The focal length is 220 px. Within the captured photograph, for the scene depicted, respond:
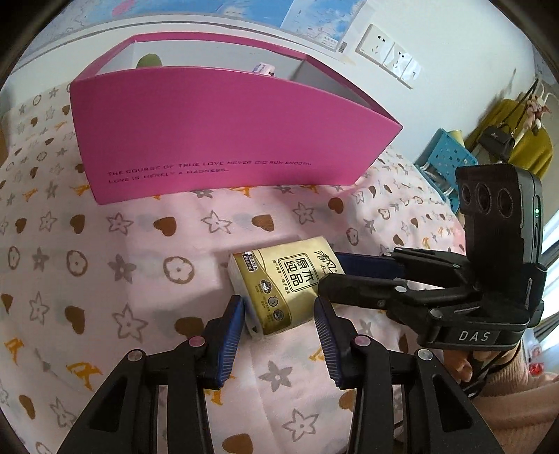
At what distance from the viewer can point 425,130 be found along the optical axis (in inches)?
22.97

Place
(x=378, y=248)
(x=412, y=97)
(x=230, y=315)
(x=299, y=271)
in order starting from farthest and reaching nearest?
(x=412, y=97) → (x=378, y=248) → (x=299, y=271) → (x=230, y=315)

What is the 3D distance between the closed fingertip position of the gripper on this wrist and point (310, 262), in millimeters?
31

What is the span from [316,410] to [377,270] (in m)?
0.108

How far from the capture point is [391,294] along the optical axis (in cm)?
10.4

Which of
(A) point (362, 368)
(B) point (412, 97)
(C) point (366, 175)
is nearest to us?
(A) point (362, 368)

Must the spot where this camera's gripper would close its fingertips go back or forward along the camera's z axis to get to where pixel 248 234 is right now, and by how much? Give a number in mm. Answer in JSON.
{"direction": "forward", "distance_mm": 32}

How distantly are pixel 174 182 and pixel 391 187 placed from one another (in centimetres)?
30.8

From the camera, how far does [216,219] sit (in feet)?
0.522

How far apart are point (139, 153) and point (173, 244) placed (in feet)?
0.222

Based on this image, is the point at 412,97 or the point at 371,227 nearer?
the point at 371,227

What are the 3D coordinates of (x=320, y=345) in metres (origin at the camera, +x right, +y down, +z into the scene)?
(0.027, 0.067, 0.133)

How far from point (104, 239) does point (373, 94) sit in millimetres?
602

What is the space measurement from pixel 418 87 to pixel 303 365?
71.8cm

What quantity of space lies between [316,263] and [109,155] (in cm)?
15.6

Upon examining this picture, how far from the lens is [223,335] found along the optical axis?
8.1cm

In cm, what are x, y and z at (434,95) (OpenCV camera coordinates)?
(50.1, -49.0, 43.3)

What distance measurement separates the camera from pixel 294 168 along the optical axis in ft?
0.632

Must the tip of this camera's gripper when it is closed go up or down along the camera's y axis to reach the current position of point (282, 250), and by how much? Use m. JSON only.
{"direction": "up", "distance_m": 0.032}

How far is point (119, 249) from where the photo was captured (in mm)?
116

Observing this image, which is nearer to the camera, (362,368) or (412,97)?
(362,368)

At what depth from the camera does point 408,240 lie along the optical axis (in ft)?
0.799

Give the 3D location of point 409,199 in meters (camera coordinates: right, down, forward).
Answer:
(0.217, -0.076, 0.308)

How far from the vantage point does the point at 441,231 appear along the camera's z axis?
304 mm

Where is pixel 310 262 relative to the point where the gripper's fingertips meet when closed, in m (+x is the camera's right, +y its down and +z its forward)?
(0.019, -0.024, 0.003)

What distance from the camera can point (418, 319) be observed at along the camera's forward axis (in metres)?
0.086

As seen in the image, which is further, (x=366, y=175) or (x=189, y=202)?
(x=366, y=175)
